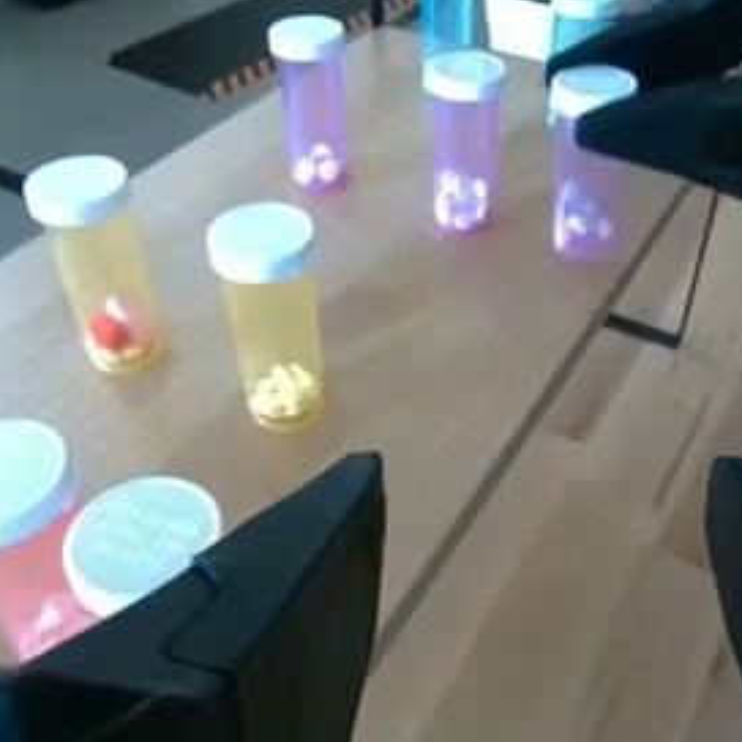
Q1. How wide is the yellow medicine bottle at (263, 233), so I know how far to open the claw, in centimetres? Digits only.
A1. 2.2

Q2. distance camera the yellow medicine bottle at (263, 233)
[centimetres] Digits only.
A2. 22.0

